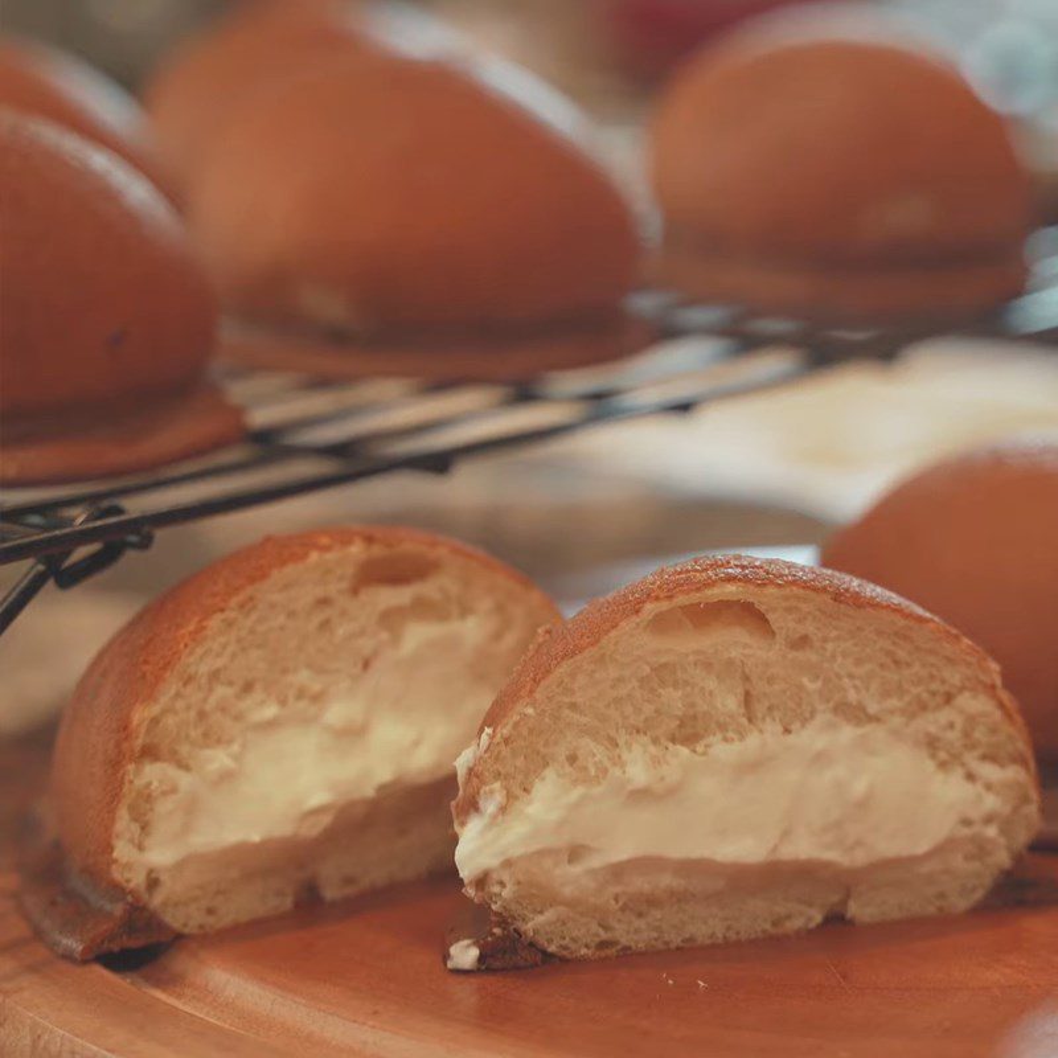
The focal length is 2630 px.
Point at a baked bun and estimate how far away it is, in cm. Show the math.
Location: (739, 766)
Edge pixels: (454, 806), (1021, 730)
Size in the image = √((1021 - 454)² + (806 - 730)²) = 572 px
Physical size ≈ 9.3 cm
Distance = focal length × physical size / size in the image = 2630 × 9.3 / 572 = 42.8 cm
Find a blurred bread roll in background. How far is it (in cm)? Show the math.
Location: (414, 214)
Edge pixels: (204, 175), (636, 258)
Size in the image = √((636 - 204)² + (258 - 175)²) = 440 px
Physical size ≈ 9.4 cm
Distance = focal length × physical size / size in the image = 2630 × 9.4 / 440 = 56.2 cm
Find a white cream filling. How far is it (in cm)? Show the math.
Location: (737, 804)
Edge pixels: (463, 824), (983, 788)
Size in the image = √((983 - 463)² + (824 - 788)²) = 521 px
Physical size ≈ 8.4 cm
Distance = focal length × physical size / size in the image = 2630 × 8.4 / 521 = 42.4 cm
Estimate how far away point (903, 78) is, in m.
0.63
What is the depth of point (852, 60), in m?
0.64
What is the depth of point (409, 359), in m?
0.55
